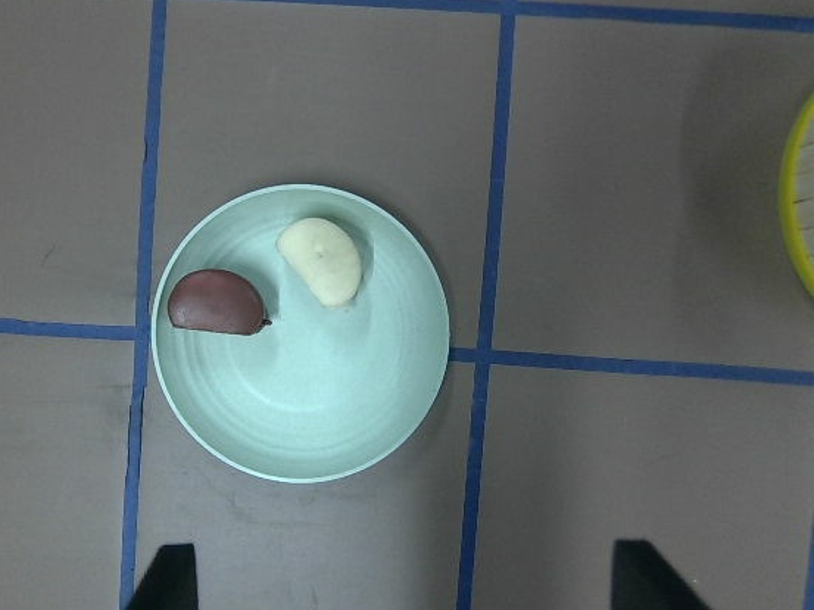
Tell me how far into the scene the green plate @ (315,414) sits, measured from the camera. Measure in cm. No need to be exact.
48 centimetres
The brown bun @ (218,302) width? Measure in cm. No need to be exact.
4 centimetres
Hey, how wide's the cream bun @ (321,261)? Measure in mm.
43 millimetres
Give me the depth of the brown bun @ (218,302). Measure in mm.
446 millimetres
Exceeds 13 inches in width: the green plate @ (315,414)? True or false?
false
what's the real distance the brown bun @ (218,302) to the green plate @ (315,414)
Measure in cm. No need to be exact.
11 centimetres
